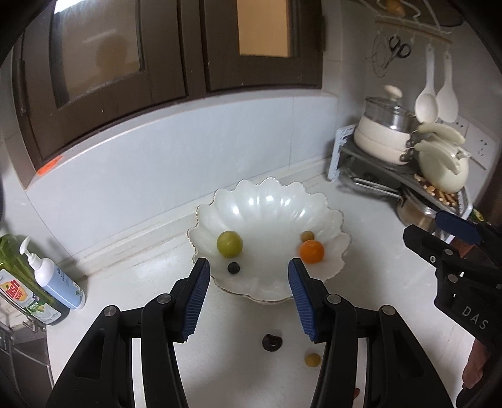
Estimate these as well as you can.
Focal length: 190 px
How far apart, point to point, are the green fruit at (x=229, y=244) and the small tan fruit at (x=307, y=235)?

15.0cm

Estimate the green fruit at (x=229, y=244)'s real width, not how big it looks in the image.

4.7cm wide.

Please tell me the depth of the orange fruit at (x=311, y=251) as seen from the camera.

Estimated at 31.8cm.

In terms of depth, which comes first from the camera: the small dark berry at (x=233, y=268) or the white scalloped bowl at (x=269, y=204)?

The small dark berry is closer to the camera.

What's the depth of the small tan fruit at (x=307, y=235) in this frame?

The depth is 36.2cm.

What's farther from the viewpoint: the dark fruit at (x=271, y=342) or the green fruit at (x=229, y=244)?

Looks like the green fruit.

